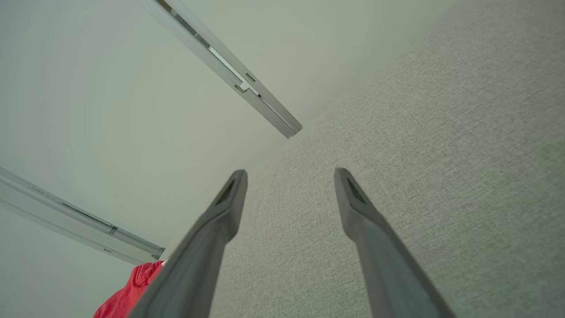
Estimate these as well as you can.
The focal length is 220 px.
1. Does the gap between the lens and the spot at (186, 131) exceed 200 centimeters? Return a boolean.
False
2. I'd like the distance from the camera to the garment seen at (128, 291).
Approximately 47.0 centimeters
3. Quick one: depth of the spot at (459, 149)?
Approximately 19.1 centimeters
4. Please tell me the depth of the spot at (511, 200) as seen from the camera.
Approximately 14.5 centimeters
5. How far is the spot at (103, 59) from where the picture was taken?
Approximately 65.1 centimeters
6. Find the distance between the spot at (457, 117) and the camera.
Approximately 21.0 centimeters
